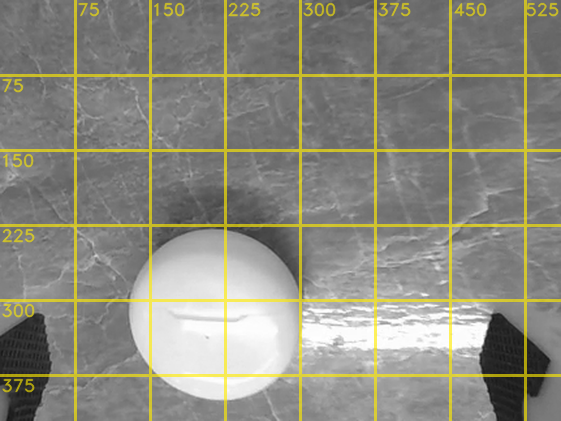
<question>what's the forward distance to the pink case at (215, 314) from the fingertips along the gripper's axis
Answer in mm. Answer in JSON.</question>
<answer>{"estimate_mm": 32}</answer>
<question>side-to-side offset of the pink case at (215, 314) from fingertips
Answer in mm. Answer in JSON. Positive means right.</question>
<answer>{"right_mm": -13}</answer>
